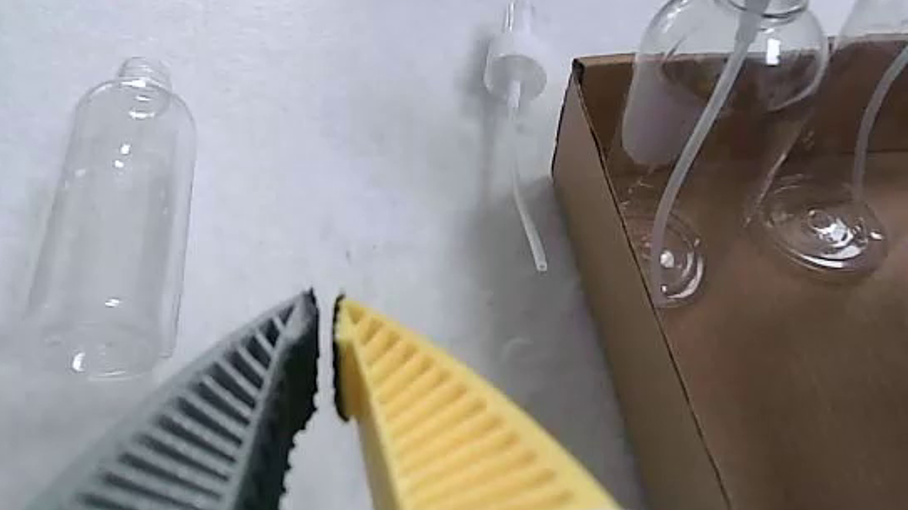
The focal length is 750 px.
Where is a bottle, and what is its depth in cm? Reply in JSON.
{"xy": [102, 306], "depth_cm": 23.6}
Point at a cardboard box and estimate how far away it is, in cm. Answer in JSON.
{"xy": [765, 390], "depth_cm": 21.0}
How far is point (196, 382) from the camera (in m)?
0.105
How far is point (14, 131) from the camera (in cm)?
29.1
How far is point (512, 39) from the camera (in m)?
0.302
